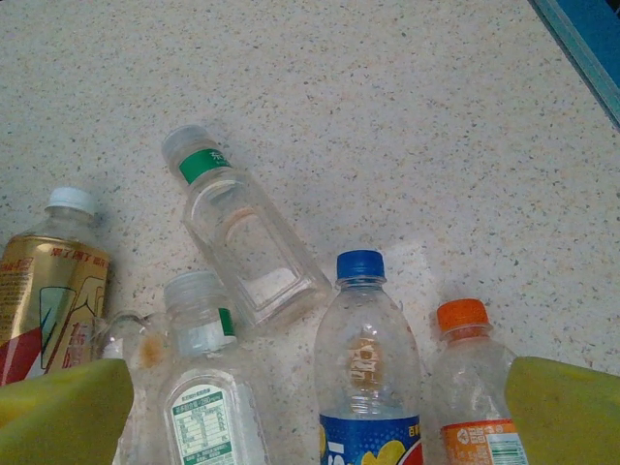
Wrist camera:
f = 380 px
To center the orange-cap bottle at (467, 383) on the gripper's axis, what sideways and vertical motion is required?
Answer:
right: 8.3 centimeters, down: 9.0 centimeters
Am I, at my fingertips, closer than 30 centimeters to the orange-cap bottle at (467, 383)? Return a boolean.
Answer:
true
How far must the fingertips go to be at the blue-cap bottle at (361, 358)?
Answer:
approx. 12.0 centimeters
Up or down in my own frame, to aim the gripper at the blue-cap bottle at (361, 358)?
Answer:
down
